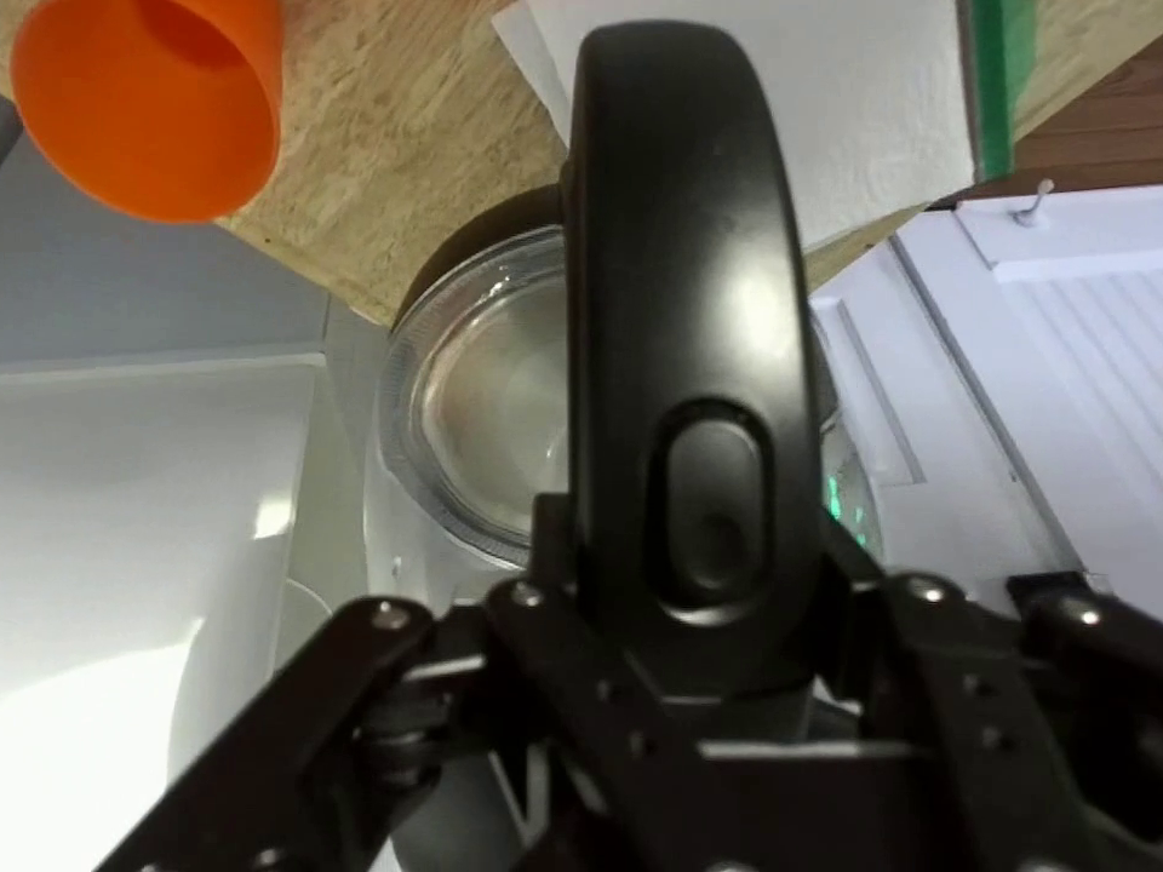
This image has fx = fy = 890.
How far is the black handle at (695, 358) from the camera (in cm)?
13.8
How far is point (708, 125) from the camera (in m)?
0.15
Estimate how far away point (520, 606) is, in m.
0.12
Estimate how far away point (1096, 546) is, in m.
1.02
